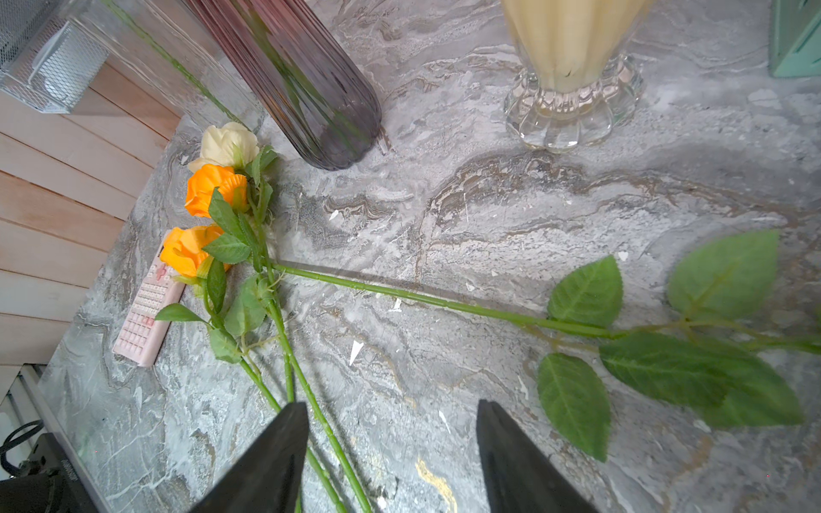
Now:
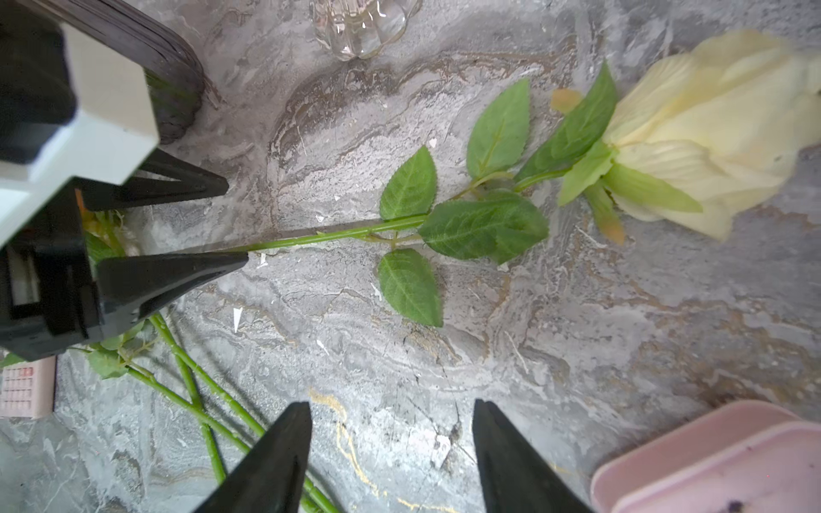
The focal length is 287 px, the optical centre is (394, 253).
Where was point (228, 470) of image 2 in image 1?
[305, 507]
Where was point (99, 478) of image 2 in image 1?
[174, 448]
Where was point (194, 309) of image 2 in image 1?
[313, 325]
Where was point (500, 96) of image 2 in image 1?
[732, 238]
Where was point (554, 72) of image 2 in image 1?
[802, 230]
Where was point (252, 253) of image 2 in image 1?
[387, 295]
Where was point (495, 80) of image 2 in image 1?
[716, 215]
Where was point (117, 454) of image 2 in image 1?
[197, 433]
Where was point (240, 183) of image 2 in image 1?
[391, 225]
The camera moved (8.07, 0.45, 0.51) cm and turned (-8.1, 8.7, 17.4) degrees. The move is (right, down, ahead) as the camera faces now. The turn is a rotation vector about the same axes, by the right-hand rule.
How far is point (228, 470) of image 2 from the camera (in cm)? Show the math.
Match in image 1: (305, 507)
Lens distortion: small, but non-square pixels can throw off triangulation
Depth by eye ≈ 22.3 cm
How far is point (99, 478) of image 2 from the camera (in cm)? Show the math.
Match in image 1: (174, 448)
Lens distortion: small, but non-square pixels can throw off triangulation
Depth by eye ≈ 27.7 cm
